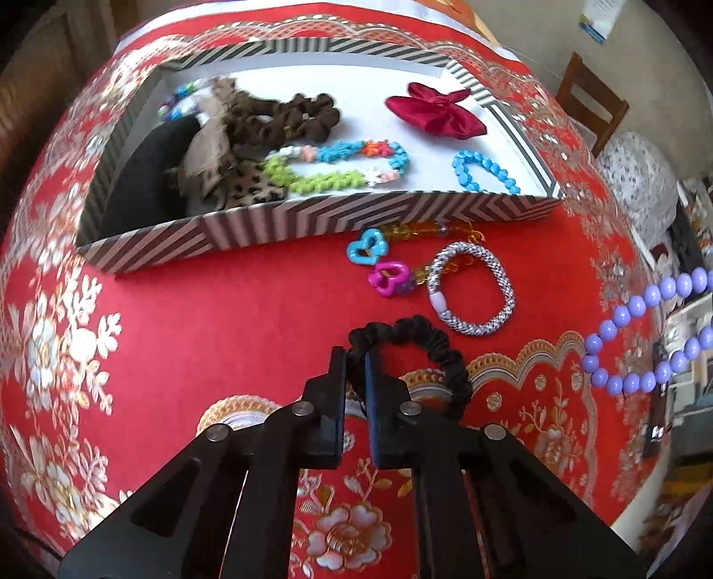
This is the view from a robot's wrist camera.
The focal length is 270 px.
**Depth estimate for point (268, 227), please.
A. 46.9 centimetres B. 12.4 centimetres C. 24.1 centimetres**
B.

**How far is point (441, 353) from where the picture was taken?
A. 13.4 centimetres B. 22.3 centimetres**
A.

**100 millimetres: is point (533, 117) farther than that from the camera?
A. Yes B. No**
A.

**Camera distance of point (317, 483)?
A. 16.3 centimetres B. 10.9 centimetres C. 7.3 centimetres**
B.

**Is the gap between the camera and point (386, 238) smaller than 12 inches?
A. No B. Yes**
B.

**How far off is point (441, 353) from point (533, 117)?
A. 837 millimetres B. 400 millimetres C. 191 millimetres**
B.

